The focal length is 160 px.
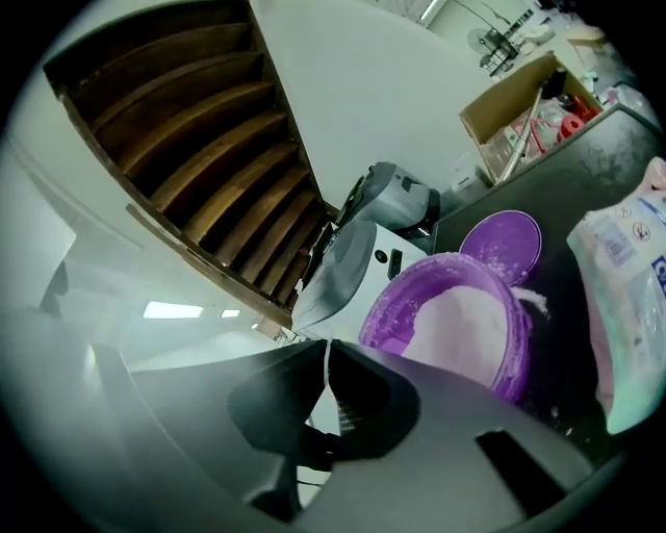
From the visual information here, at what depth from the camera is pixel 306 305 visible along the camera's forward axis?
569mm

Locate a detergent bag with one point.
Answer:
(635, 303)

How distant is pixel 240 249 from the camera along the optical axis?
42.17 inches

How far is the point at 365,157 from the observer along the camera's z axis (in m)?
1.21

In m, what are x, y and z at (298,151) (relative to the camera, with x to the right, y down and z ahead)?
(-0.339, -1.083, 1.311)

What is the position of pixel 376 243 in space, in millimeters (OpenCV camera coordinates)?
(159, -76, 568)

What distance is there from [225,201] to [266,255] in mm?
582

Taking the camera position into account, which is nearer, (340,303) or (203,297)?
(340,303)

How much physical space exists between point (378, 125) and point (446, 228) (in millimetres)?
1112

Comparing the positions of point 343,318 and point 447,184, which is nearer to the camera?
point 343,318

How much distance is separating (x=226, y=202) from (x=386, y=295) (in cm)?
112.3

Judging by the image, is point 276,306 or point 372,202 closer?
point 372,202

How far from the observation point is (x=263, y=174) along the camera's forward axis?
3.471 ft

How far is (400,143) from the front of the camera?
1.01 meters

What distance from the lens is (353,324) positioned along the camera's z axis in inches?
19.15

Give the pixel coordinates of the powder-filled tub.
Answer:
[458,324]

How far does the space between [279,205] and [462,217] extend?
52.80 inches

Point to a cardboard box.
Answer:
(520, 95)

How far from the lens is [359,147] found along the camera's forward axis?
115.1cm

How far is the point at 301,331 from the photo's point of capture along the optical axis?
2.227ft
